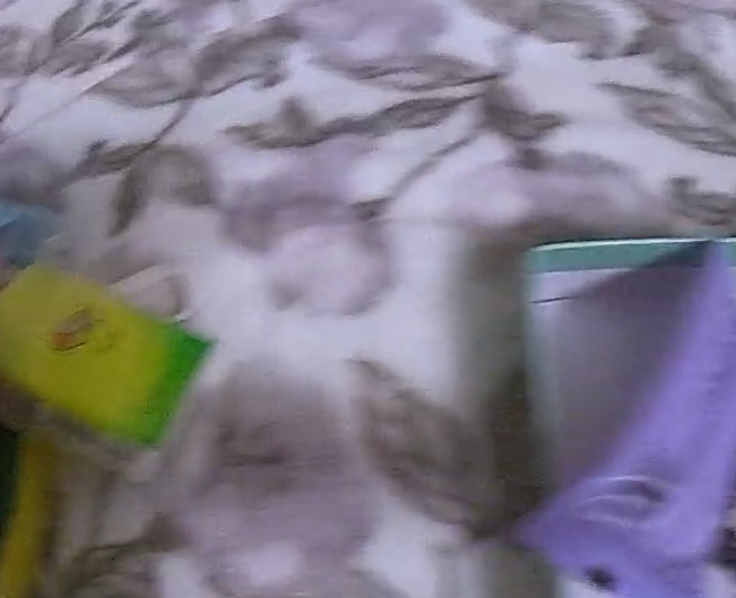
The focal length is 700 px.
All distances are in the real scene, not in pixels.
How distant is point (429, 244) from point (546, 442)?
72 millimetres

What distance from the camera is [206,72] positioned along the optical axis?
0.827ft

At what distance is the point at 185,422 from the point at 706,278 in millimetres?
153

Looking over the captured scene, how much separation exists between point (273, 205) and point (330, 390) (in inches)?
2.71

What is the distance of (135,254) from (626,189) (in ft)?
0.555

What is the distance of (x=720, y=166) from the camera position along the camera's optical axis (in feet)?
0.755

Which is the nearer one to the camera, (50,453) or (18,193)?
(50,453)

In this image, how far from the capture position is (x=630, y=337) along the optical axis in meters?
0.199

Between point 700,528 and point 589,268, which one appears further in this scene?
point 589,268

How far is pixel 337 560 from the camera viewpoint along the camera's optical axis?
18.0 centimetres

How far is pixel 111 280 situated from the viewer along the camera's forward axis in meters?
0.223

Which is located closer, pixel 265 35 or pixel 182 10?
pixel 265 35

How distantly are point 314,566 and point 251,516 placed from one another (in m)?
0.023

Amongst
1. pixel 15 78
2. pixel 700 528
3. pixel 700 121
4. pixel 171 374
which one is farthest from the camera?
pixel 15 78

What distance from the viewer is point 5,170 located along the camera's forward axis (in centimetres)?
23.8

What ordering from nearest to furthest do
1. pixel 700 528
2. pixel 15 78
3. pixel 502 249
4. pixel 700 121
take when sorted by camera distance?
pixel 700 528 → pixel 502 249 → pixel 700 121 → pixel 15 78

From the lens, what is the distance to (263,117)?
0.249m

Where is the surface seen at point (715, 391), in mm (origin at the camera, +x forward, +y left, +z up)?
(152, -84, -20)

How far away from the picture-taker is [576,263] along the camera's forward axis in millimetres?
188

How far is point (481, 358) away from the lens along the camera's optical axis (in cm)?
20.3

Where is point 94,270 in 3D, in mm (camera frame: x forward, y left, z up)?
(225, 93, 12)

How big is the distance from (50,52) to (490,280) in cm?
22.3

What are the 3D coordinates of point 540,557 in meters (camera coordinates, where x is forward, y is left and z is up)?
(0.176, -0.048, -0.069)
